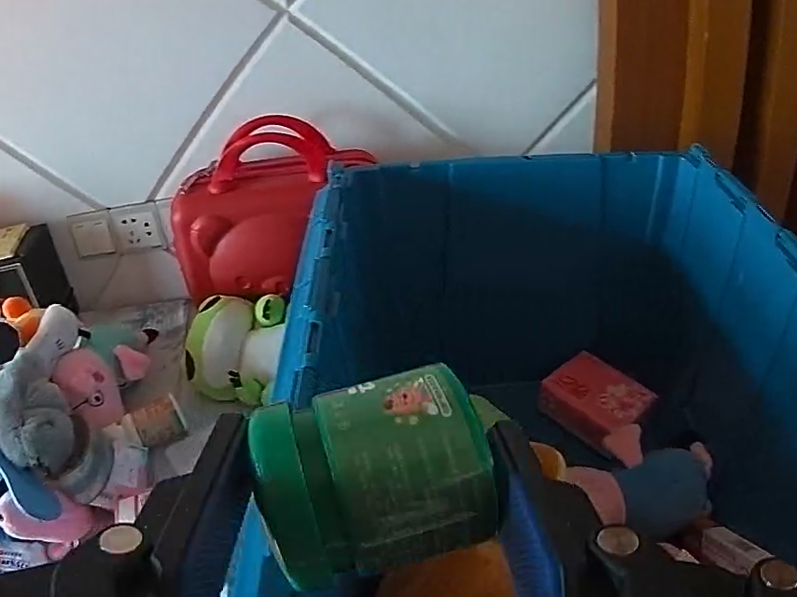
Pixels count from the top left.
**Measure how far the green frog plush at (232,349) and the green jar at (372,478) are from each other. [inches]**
25.1 inches

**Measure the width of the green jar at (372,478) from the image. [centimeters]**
4.4 centimeters

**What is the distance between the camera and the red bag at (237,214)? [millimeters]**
725 millimeters

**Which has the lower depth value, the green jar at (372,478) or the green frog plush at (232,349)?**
The green jar

